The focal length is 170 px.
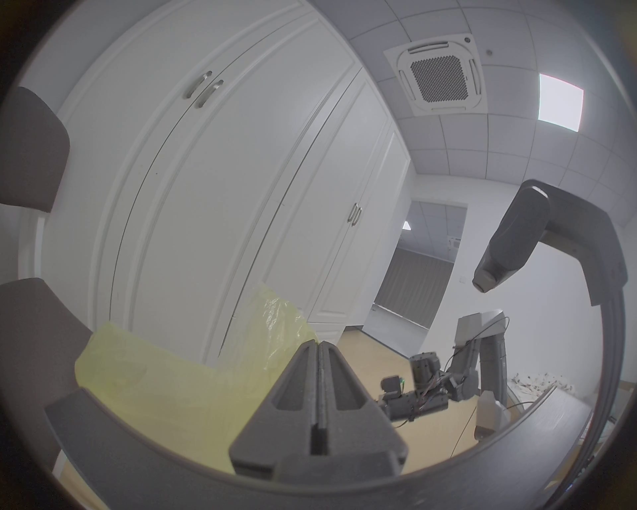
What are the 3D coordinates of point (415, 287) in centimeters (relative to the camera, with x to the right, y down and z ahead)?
(320.6, 103.8, 518.3)

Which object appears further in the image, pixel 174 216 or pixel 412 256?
pixel 412 256

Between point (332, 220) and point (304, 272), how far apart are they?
26.4 cm

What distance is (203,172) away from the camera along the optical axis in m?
0.387

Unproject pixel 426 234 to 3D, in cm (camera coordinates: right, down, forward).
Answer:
(316.6, -60.7, 452.6)

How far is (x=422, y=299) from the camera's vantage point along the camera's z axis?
523.4 centimetres

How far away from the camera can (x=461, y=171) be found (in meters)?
1.975

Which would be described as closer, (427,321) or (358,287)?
(358,287)

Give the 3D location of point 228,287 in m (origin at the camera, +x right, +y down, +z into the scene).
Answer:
(-0.298, 0.104, 0.528)

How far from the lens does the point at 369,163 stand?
83.2 cm

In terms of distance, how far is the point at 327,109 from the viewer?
56.9 centimetres

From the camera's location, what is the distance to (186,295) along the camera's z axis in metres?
0.438

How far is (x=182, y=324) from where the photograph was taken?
442 mm

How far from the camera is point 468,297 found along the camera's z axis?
171.1 centimetres

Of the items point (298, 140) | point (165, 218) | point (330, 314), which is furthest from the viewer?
point (330, 314)

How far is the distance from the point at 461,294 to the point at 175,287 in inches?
105.08

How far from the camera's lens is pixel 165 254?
0.373 meters

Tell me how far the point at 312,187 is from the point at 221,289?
0.496 m

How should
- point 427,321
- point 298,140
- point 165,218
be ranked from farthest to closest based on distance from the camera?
point 427,321
point 298,140
point 165,218

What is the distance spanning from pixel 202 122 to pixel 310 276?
68.8cm

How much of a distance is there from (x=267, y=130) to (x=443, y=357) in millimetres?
2724

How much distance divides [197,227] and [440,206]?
3996 mm
